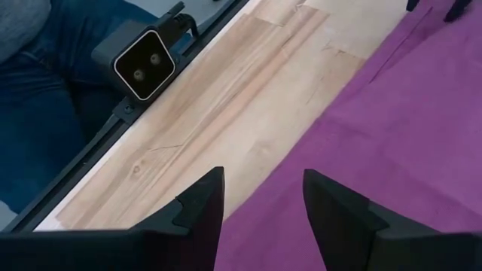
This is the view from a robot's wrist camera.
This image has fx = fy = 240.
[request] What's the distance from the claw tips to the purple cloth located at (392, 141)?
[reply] 10.7 centimetres
